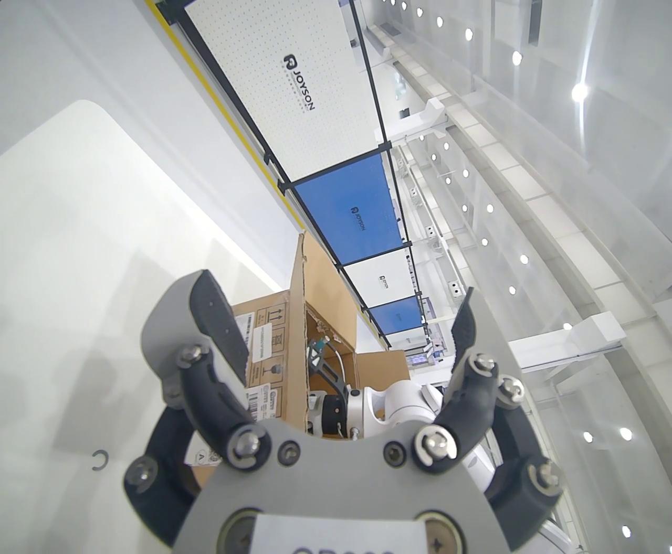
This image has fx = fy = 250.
| far object the spot at (148, 418) vs the spot at (211, 60) | the spot at (211, 60) |
| the box @ (320, 294) depth value | 0.45 m |
| how much farther the spot at (417, 19) is than the spot at (421, 392) | 6.50 m |
